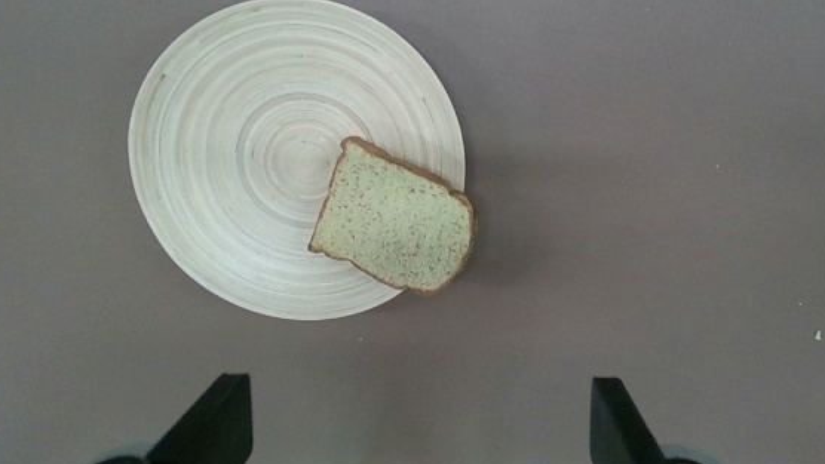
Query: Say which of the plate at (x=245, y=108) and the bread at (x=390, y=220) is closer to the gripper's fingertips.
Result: the bread
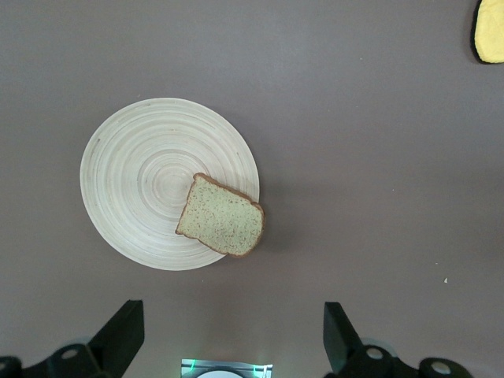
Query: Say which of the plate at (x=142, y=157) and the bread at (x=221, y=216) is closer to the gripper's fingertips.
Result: the bread
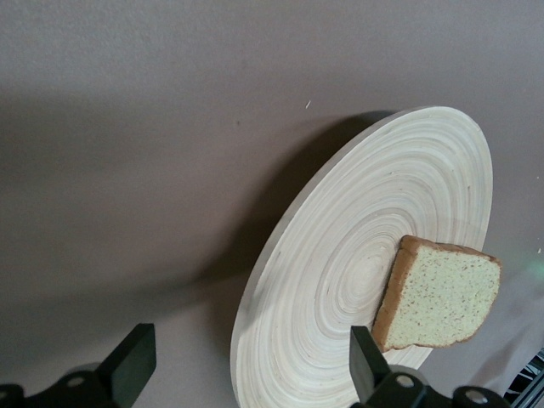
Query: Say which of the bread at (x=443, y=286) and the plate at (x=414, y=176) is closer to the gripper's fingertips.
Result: the plate
